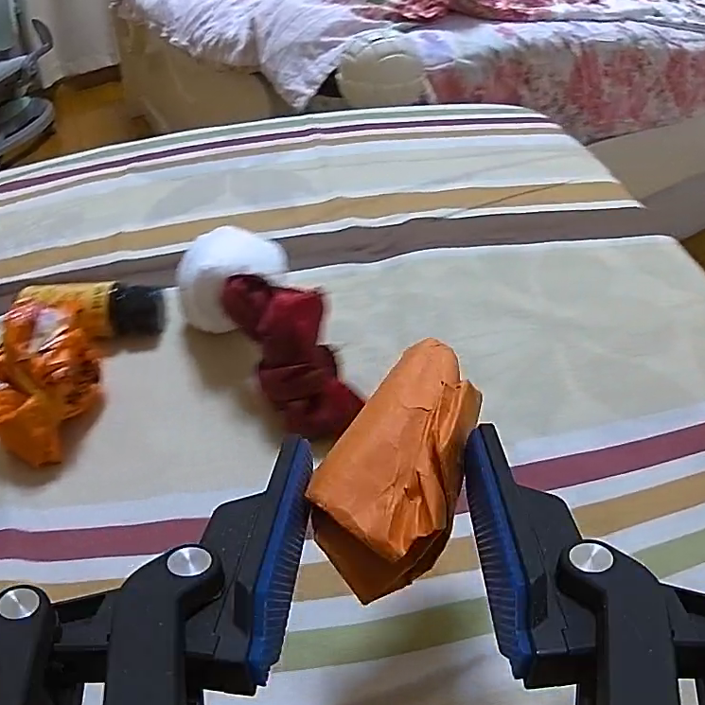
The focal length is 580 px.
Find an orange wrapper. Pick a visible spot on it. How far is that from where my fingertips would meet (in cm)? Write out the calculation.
Where the fingertips would meet: at (386, 458), depth ~ 13.1 cm
Orange wrapper: at (387, 488), depth ~ 10.3 cm
Forward = object depth - fingertip depth = 10.3 - 13.1 = -2.8 cm
Right of the fingertips ~ 0.0 cm
Down from the fingertips ~ -0.1 cm
Total distance = sqrt(forward**2 + right**2 + down**2) = sqrt((-2.8)**2 + 0.0**2 + (-0.1)**2) = 2.8 cm
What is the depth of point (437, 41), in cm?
65.2
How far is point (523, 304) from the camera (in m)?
0.249
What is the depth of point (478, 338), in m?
0.232
